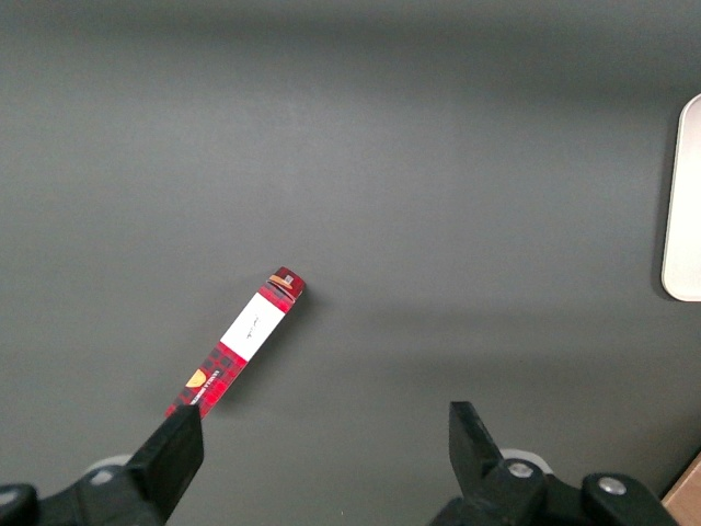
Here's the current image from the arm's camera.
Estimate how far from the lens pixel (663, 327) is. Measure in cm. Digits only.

57.3

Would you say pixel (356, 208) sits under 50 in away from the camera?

Yes

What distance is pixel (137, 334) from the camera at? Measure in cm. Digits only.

57.1

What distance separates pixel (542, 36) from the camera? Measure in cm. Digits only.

52.1

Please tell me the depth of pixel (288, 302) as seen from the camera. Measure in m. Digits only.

0.506

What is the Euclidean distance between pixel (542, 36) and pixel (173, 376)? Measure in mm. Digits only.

652

